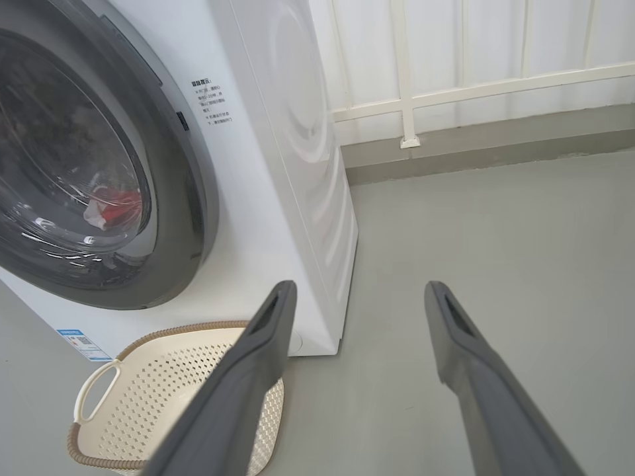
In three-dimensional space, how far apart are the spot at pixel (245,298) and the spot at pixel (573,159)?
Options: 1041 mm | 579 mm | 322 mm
1041 mm

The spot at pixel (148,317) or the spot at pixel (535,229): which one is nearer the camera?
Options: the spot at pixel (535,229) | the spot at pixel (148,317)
the spot at pixel (148,317)

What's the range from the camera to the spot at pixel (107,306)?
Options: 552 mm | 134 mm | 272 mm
552 mm

